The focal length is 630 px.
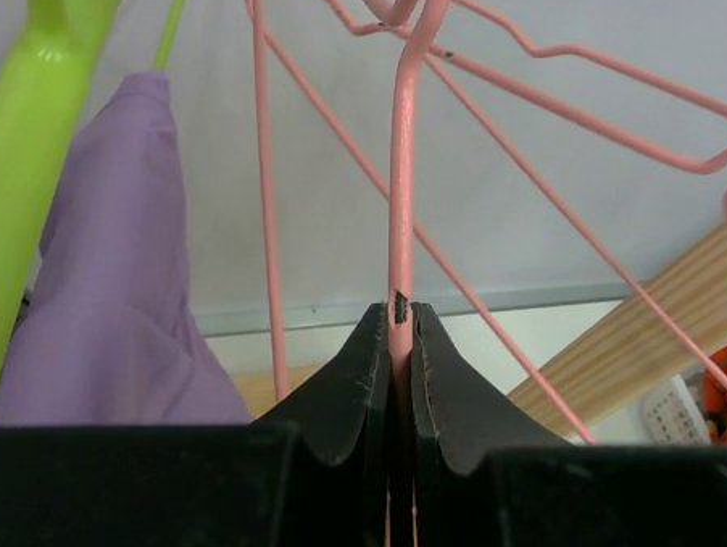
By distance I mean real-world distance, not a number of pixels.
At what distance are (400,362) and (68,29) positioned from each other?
0.073m

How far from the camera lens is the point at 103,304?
0.629 feet

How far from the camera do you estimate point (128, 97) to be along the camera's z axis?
0.232 metres

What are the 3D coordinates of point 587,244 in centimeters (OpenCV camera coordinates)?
(26.9, -3.5, 74.1)

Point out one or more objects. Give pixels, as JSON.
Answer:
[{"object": "green hanger", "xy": [18, 175]}, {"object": "pink hanger", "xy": [402, 175]}]

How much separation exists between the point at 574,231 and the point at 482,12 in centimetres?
35.9

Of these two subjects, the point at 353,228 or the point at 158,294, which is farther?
the point at 353,228

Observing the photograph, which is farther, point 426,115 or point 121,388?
point 426,115

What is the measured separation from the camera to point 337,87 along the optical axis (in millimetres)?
440

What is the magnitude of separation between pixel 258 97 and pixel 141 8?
0.090 meters

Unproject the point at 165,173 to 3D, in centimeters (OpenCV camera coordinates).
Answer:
(-7.3, -3.7, 23.4)

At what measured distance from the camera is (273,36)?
39.0 cm

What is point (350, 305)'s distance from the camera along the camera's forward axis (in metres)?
0.705

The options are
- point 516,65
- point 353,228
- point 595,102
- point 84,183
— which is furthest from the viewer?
point 353,228

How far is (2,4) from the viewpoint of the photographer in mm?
334

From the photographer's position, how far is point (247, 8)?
1.209ft

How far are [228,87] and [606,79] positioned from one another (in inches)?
12.11

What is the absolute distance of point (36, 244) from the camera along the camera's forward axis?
87mm
